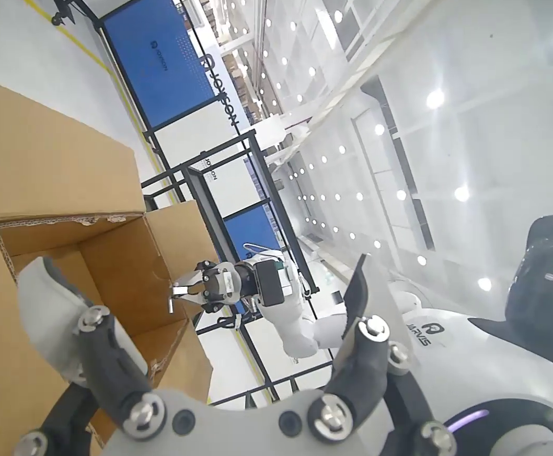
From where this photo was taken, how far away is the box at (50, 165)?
It's roughly 0.224 m from the lens.
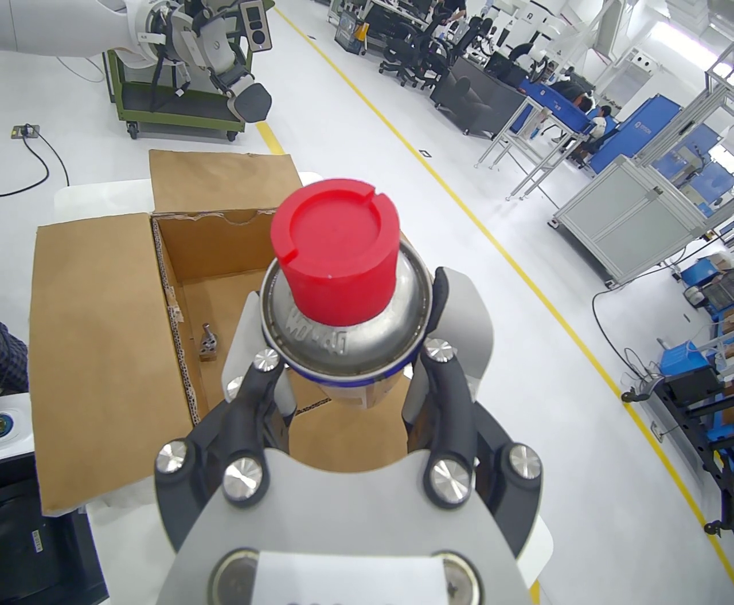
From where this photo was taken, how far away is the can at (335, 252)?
It's roughly 0.074 m from the lens.
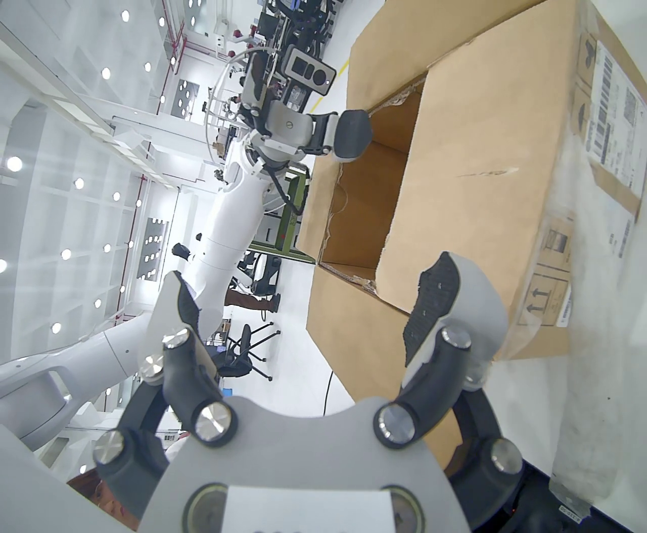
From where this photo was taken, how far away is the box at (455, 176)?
It's roughly 0.181 m from the lens.
